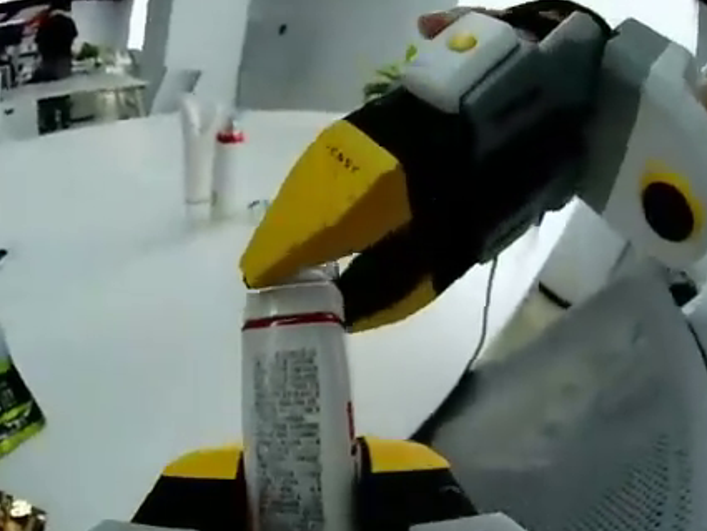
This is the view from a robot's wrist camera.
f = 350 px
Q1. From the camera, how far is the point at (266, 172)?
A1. 70.5 centimeters

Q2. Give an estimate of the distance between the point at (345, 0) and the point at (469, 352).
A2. 314.9 centimeters

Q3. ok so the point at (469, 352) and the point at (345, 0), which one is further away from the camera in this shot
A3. the point at (345, 0)

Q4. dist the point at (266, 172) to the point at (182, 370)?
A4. 52.3 centimeters

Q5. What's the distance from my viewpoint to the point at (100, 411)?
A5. 20.7 centimeters

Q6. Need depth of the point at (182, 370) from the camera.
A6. 27.0 centimeters

